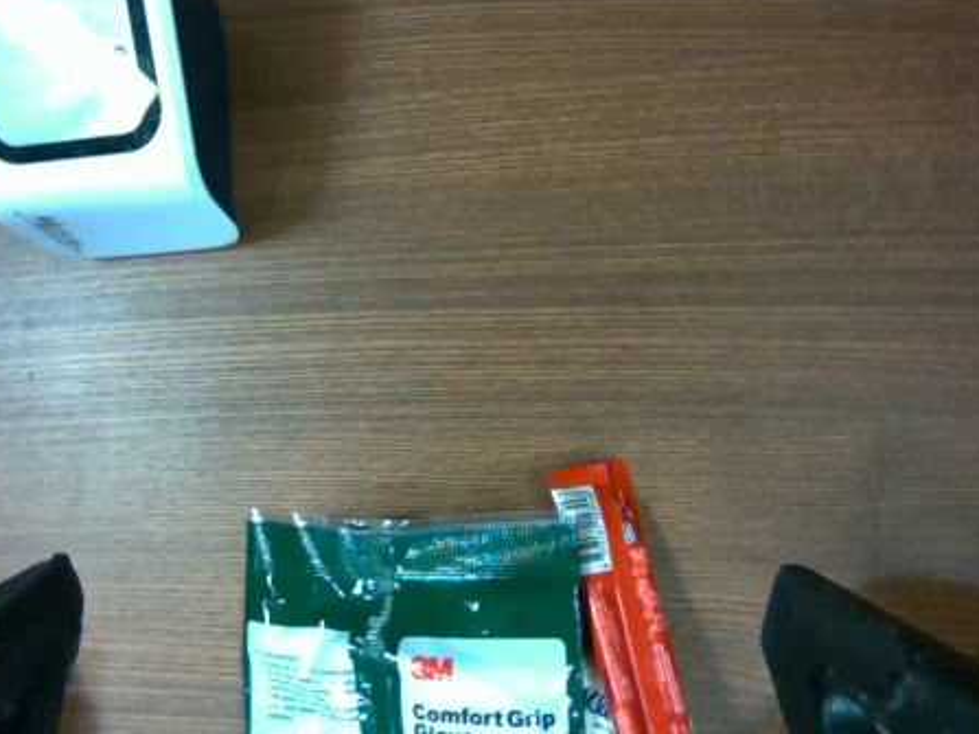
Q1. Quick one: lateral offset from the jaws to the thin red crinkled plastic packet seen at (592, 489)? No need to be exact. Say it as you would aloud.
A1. right: six centimetres

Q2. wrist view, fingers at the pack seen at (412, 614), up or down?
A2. down

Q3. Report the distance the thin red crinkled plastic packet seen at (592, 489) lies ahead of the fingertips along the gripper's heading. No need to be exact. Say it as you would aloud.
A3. fifteen centimetres

